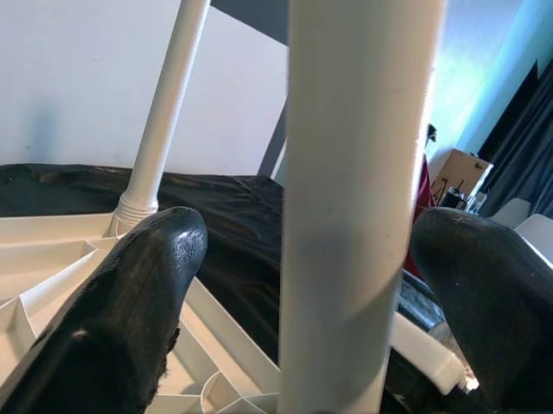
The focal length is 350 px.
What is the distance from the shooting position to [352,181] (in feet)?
0.212

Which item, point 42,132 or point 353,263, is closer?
point 353,263

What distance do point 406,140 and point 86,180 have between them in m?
0.674

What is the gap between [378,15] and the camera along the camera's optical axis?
55 millimetres

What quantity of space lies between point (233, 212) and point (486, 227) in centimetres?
71.0

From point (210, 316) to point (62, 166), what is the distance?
43.6cm

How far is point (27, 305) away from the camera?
31.5 cm

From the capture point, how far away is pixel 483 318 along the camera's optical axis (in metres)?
0.072

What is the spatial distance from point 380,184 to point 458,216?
0.117 ft

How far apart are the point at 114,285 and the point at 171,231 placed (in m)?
0.021

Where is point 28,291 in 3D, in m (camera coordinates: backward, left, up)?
(-0.309, 0.228, -0.079)

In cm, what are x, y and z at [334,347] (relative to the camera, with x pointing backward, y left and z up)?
(-7.8, -1.2, -3.2)

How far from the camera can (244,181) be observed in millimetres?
979

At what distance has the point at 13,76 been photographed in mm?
553

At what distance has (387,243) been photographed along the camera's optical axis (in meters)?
0.071

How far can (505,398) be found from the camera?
6.8 centimetres

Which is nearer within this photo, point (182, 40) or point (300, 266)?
point (300, 266)

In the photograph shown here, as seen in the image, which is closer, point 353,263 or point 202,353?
point 353,263

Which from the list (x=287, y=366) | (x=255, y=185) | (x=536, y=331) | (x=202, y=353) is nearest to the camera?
(x=536, y=331)

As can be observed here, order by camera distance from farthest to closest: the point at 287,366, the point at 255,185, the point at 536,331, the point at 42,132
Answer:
the point at 255,185 > the point at 42,132 > the point at 287,366 > the point at 536,331

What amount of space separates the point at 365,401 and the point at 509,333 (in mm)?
39

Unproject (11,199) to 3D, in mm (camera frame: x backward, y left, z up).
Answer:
(-494, 389, 8)

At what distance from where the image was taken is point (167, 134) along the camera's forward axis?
44.8 cm
